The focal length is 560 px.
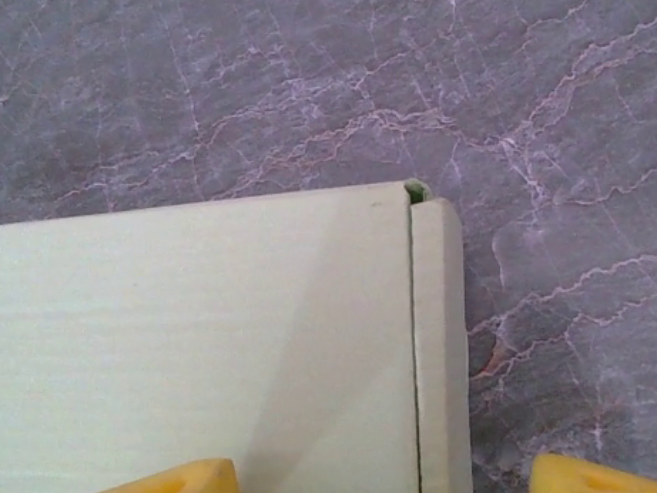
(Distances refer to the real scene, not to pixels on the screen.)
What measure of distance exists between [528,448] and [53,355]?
0.103 metres

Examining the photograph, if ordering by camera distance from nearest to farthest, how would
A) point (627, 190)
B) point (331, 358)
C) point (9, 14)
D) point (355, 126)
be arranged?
point (331, 358), point (627, 190), point (355, 126), point (9, 14)

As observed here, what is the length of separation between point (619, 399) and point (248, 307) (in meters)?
0.084

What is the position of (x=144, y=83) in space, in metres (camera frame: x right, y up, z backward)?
(-0.054, 0.048, -0.173)

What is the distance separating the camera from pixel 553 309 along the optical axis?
0.125m

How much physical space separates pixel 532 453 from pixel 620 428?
0.067 ft

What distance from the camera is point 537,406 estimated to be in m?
0.123

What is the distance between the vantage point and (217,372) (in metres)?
0.103

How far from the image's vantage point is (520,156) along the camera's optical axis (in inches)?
5.27

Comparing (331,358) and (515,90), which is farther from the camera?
(515,90)

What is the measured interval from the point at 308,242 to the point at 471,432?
0.062 meters

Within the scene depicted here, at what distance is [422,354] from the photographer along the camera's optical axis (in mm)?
93

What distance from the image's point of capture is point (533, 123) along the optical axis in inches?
5.28

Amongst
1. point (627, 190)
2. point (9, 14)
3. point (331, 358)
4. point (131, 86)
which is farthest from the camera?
point (9, 14)

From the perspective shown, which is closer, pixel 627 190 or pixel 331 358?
pixel 331 358

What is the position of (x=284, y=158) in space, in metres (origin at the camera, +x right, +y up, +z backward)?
(-0.012, 0.024, -0.154)

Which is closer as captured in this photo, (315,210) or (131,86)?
(315,210)

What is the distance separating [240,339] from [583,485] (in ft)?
0.202

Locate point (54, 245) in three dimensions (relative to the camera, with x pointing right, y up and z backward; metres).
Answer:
(-0.056, 0.000, -0.120)

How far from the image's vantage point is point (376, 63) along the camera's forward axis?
0.150 metres

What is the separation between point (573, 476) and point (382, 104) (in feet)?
0.337

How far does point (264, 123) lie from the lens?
0.519ft

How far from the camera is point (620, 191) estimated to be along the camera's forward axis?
0.125 meters
